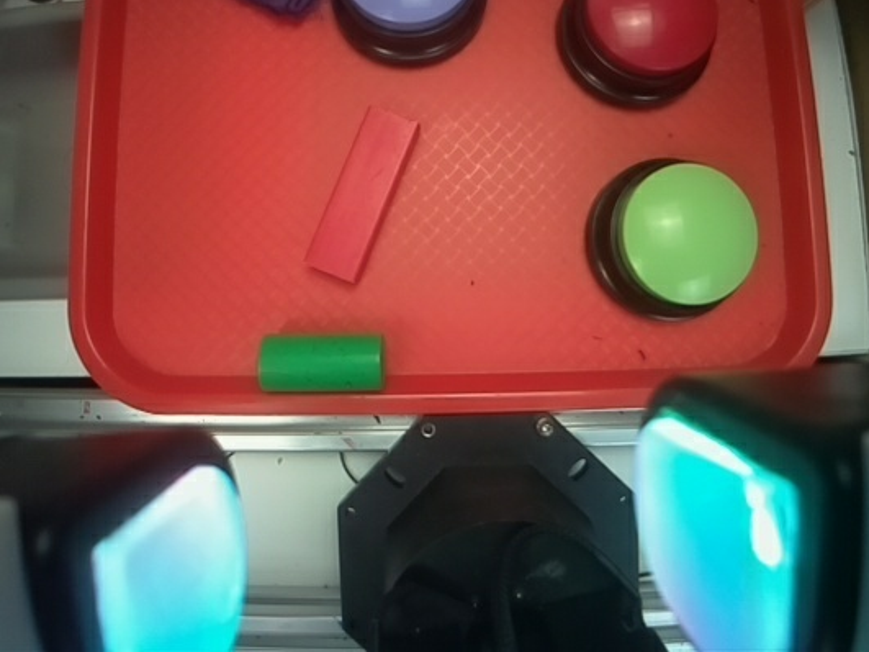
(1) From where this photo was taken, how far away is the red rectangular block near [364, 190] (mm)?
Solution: 278
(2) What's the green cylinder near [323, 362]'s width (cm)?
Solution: 2.7
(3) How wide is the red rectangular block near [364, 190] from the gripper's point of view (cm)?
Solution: 2.9
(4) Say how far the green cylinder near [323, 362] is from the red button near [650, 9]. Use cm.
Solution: 23.8
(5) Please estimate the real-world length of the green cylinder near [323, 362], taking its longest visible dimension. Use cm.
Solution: 6.0
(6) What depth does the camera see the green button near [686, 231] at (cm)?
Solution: 25.7
